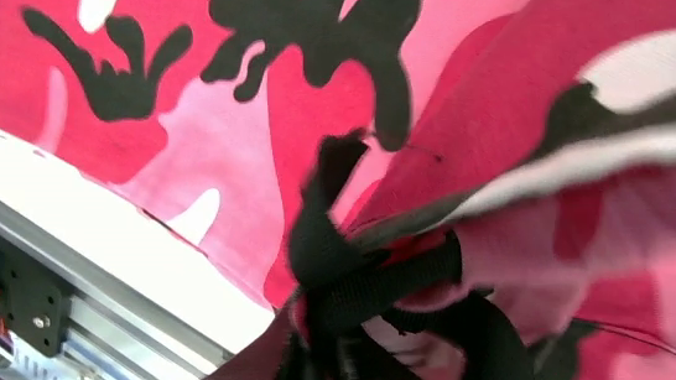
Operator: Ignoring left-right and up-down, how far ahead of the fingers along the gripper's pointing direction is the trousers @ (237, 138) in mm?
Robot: 110
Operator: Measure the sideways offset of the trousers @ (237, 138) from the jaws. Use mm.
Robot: left 40
